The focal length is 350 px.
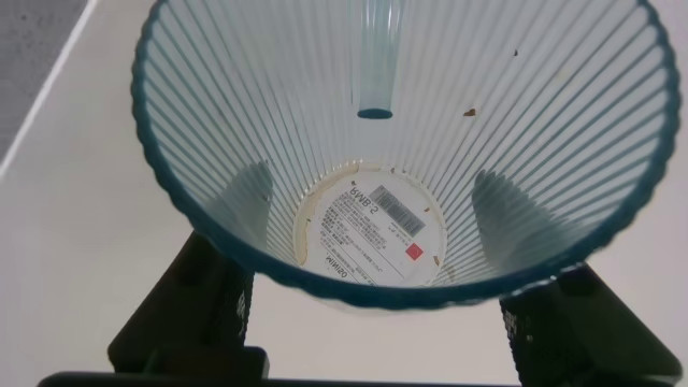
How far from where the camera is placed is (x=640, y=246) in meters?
0.26

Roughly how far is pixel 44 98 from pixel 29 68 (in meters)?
0.04

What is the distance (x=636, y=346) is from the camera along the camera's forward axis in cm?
6.7

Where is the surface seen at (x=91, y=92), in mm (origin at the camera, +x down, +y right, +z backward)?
(-89, -213, -295)

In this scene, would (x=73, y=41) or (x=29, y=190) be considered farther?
(x=29, y=190)

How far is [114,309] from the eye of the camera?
0.32m

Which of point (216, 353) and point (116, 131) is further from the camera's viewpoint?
point (116, 131)

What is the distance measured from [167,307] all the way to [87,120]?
0.997 ft

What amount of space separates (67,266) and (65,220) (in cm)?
4.3

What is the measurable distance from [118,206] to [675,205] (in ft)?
1.46

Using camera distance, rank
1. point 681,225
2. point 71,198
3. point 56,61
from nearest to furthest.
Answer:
point 681,225
point 56,61
point 71,198

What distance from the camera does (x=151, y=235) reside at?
1.001ft

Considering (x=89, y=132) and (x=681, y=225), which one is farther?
(x=89, y=132)

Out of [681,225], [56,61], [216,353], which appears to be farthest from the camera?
[56,61]

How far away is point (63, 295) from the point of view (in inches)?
12.75

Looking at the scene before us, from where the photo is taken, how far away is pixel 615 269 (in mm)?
260

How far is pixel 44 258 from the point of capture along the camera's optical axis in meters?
0.32

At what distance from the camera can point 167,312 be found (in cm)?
7.2

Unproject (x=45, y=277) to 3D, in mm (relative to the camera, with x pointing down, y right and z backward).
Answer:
(76, -279, -325)

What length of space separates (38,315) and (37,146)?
0.16 m

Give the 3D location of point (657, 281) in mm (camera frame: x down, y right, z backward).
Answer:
(62, 235, -257)

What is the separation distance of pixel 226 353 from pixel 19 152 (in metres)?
0.36

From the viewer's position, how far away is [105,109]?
0.30 meters
